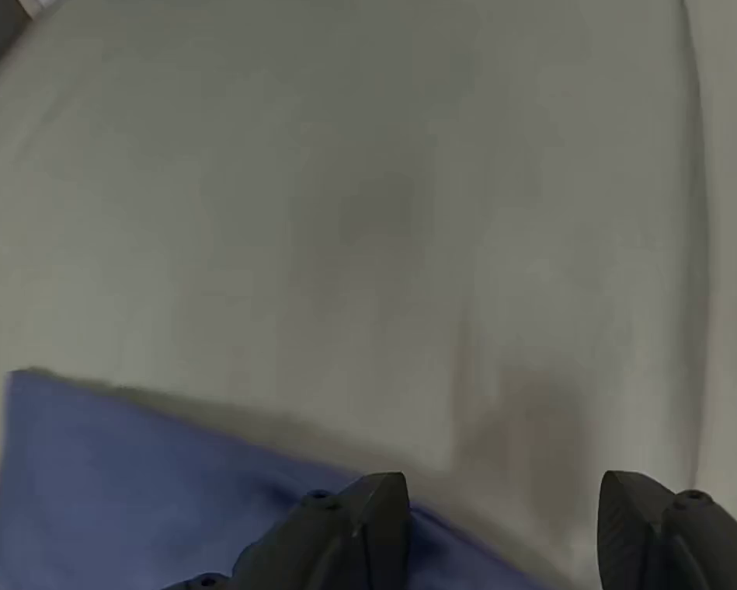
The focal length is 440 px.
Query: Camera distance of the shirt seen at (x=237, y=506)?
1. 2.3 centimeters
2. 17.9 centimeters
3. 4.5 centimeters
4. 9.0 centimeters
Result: 2
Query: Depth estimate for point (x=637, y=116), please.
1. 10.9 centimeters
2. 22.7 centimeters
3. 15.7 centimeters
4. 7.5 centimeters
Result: 3
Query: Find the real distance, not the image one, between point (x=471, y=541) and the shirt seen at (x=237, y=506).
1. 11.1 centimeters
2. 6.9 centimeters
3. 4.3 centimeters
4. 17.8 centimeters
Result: 1
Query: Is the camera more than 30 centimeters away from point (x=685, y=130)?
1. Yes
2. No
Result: 2
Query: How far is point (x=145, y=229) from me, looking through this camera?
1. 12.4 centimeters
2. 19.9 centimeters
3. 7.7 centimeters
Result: 2
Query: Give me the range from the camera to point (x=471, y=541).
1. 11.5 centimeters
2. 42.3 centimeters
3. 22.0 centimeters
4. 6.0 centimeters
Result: 1
